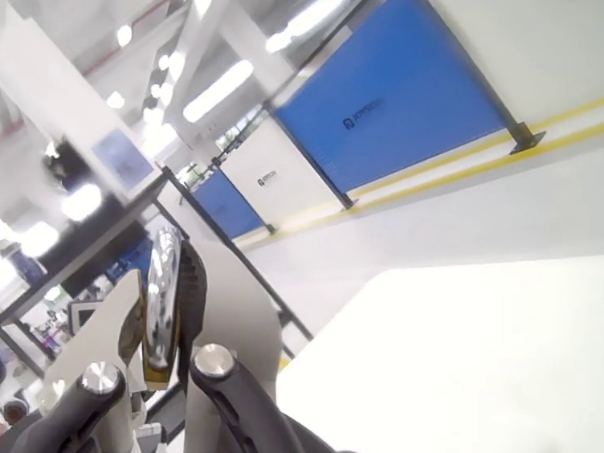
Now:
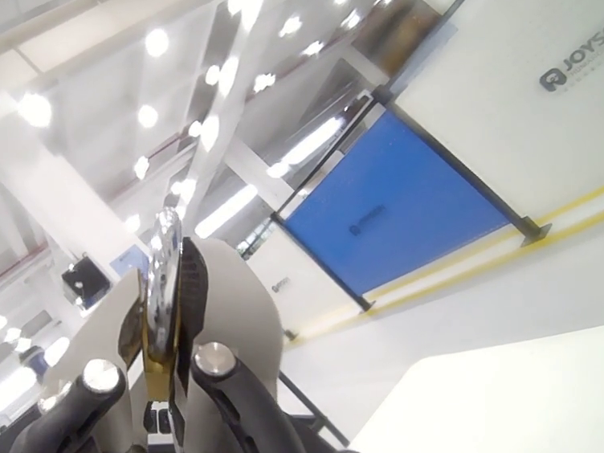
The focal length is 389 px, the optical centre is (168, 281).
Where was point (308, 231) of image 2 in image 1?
[300, 122]
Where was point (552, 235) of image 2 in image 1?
[543, 145]
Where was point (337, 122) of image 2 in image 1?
out of view
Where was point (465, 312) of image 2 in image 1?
[442, 216]
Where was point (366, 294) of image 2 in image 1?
[350, 191]
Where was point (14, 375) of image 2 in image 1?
out of view
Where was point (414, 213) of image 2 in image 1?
[411, 108]
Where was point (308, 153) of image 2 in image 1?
[312, 24]
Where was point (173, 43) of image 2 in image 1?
out of view
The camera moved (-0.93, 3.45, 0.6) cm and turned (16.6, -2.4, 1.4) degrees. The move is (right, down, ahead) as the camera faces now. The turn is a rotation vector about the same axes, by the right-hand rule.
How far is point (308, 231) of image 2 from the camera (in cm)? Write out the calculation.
Match in image 1: (300, 122)
Lens distortion: small
With the camera's turn undone = (300, 122) rotated by (-16.6, 2.4, -1.4) degrees = (306, 238)
Shift in y = 238 - 231 = 7 px, too small to triangulate
Depth by eye ~ 340.8 cm
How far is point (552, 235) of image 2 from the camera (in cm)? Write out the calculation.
Match in image 1: (543, 145)
Lens distortion: too large to triangulate
Depth by eye ~ 183.6 cm
